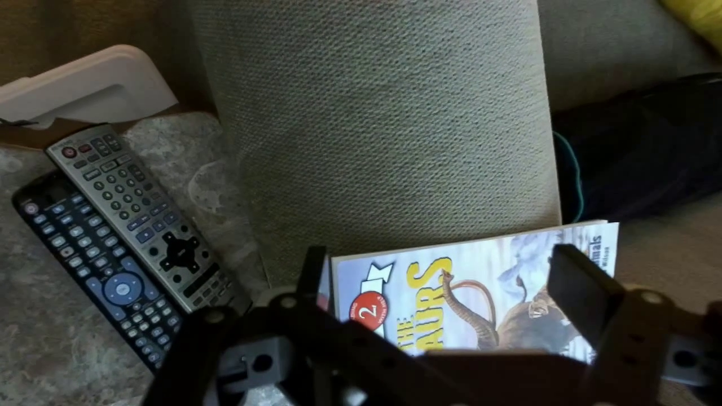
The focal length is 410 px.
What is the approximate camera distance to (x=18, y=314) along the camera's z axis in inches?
12.73

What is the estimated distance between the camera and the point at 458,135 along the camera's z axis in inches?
10.45

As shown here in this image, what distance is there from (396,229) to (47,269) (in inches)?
10.88

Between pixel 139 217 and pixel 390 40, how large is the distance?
0.721ft

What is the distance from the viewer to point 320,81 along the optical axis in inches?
9.45

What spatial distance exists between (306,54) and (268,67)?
0.97 inches

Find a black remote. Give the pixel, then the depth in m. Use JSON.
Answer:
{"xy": [102, 265], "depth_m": 0.302}

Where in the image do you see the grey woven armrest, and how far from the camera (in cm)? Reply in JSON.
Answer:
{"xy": [383, 124], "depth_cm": 24.9}

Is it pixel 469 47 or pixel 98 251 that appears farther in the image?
pixel 98 251

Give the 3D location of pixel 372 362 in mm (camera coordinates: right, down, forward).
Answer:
(2, 32, 84)

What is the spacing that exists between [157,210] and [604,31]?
63.4 centimetres

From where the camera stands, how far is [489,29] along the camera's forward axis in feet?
0.862

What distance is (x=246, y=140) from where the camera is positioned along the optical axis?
0.271 meters

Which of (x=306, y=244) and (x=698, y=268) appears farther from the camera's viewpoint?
(x=698, y=268)

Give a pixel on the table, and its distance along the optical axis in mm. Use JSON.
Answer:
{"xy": [51, 332], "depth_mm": 334}

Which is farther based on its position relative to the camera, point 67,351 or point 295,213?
point 67,351

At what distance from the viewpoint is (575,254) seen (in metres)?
0.146

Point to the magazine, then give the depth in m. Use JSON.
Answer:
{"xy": [479, 287], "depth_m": 0.285}

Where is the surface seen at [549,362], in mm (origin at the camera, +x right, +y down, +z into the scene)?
(42, 35, 93)

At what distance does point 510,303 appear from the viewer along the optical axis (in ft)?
0.972

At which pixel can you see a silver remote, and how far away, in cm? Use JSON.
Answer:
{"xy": [147, 209], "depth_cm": 31.2}

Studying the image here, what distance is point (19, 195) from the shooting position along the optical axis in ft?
0.957
